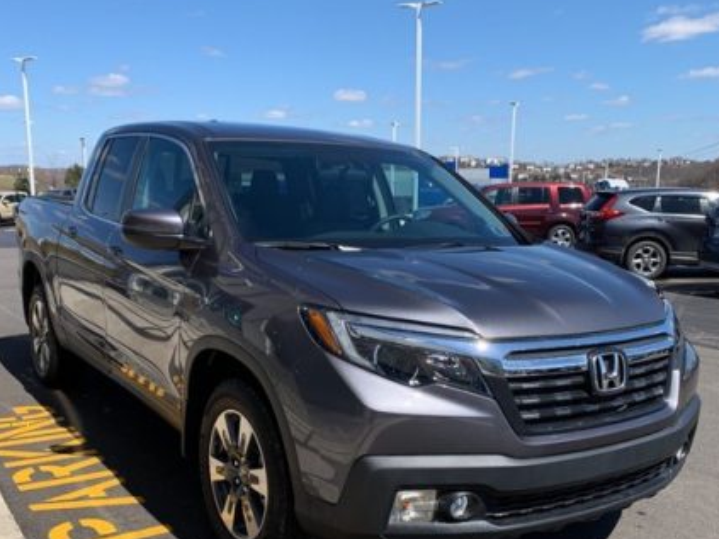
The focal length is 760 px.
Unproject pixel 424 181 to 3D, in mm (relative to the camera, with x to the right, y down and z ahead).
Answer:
(344, -466, 4127)

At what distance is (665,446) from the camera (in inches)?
109

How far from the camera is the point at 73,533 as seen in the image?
3279 mm

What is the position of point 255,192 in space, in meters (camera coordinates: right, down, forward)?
(-0.47, -0.34, 3.46)

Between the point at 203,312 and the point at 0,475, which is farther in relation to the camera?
the point at 0,475

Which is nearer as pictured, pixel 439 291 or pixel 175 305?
pixel 439 291

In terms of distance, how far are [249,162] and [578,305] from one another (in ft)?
5.57

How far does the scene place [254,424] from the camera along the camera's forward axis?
2.74 m

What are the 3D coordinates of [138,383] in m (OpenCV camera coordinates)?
(-1.13, 0.58, 3.83)

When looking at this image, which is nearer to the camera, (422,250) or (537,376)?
(537,376)

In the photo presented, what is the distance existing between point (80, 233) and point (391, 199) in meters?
2.07

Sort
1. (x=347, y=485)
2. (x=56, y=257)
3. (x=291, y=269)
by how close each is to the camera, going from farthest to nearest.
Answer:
(x=56, y=257) → (x=291, y=269) → (x=347, y=485)

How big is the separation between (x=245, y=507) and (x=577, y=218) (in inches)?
684

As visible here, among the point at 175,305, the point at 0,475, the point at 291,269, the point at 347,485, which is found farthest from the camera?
the point at 0,475

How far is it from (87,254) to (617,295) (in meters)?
3.07

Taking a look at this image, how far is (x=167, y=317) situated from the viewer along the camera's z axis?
11.2 feet

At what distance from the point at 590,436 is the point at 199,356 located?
5.16 feet

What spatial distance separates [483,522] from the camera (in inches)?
93.8

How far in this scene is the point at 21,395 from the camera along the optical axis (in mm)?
5601

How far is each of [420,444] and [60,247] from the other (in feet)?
11.6

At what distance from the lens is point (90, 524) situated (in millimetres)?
3373

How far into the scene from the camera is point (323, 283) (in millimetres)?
2659

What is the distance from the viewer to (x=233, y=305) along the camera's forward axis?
2.90 metres
